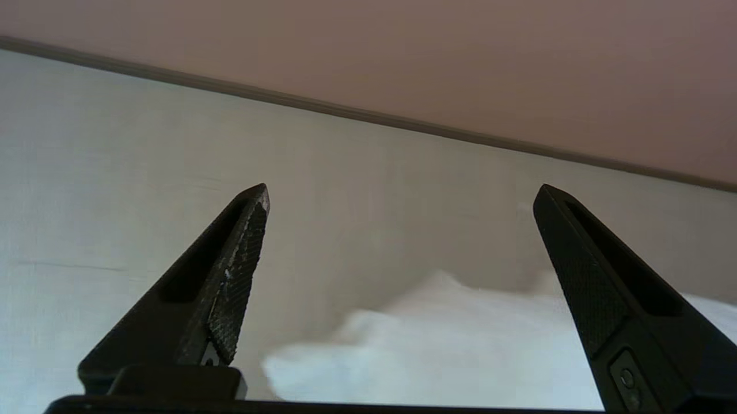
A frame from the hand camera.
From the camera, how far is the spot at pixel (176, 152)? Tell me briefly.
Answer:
About 902 millimeters.
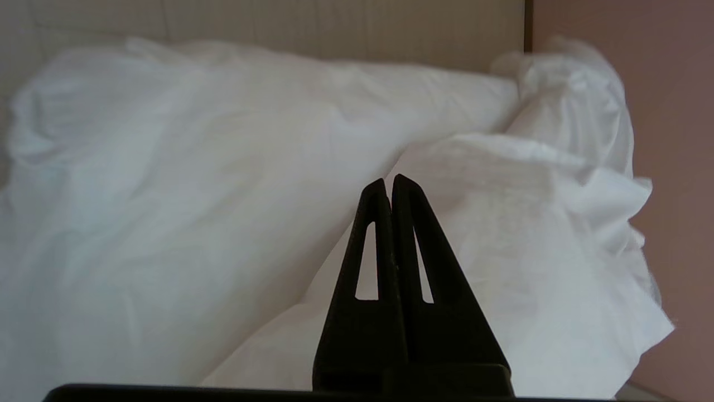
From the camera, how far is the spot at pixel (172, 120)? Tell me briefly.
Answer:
About 220 millimeters.
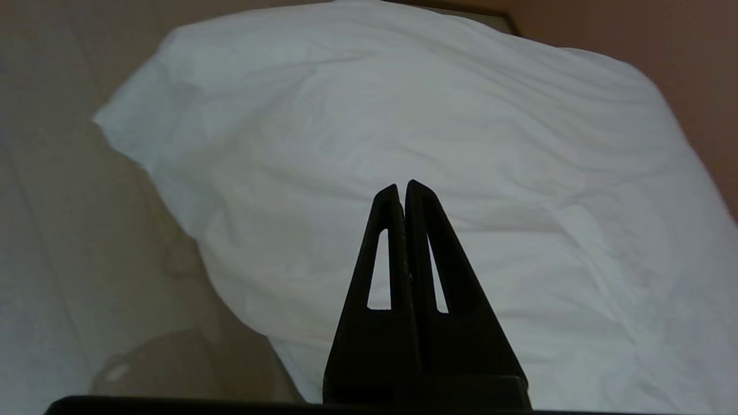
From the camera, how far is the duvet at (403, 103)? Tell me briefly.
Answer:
About 497 millimeters.
